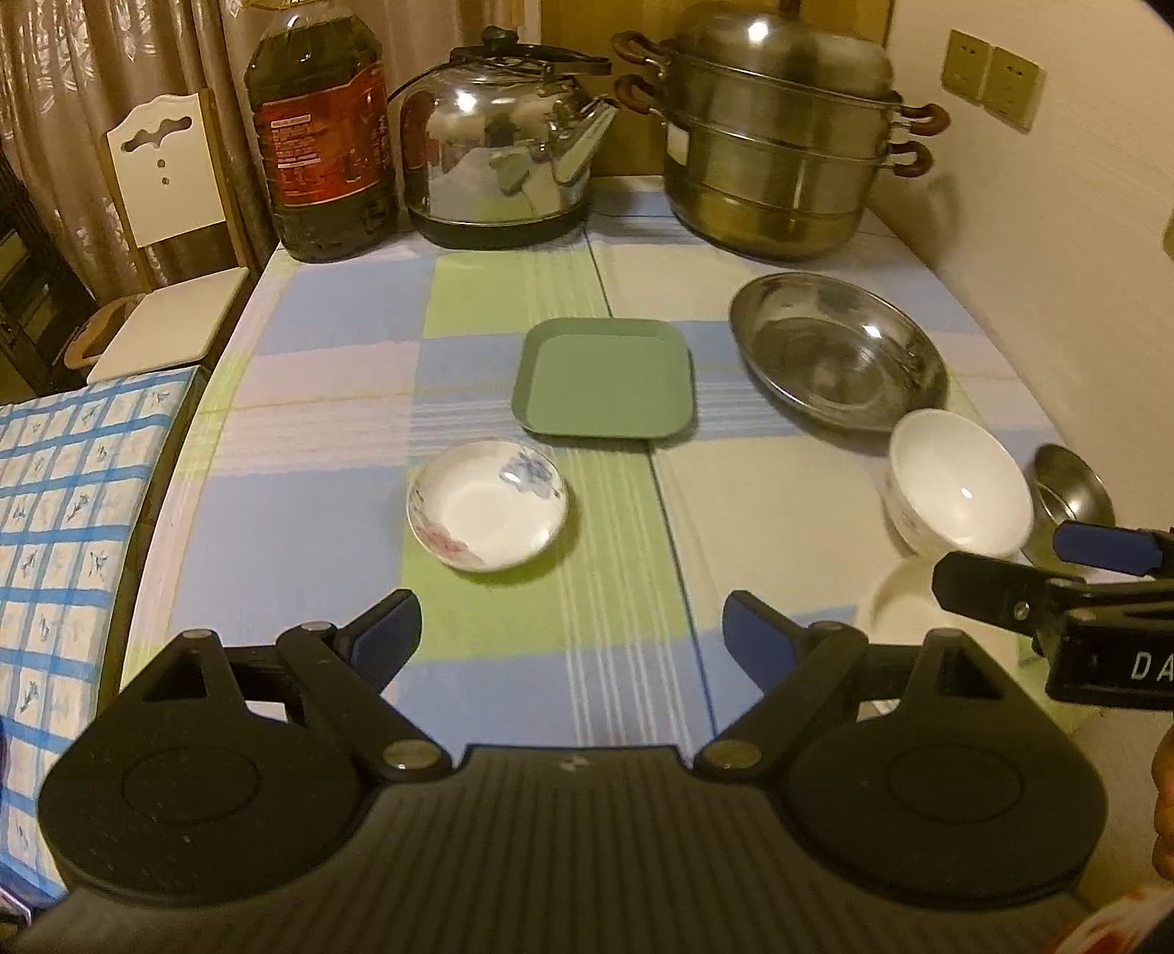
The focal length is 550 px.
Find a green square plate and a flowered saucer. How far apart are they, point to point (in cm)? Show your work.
Green square plate: pixel (588, 376), depth ≈ 44.8 cm
Flowered saucer: pixel (486, 505), depth ≈ 36.9 cm
Gap in the image plane ≈ 12.3 cm
Depth gap = 44.8 - 36.9 = 7.9 cm
Distance = √(gap in the image plane² + depth gap²) = √(12.3² + 7.9²) = 14.6 cm
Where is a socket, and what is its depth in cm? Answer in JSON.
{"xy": [960, 81], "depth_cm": 43.5}
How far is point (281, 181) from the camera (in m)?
0.482
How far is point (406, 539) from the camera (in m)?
0.354
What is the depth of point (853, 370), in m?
0.454
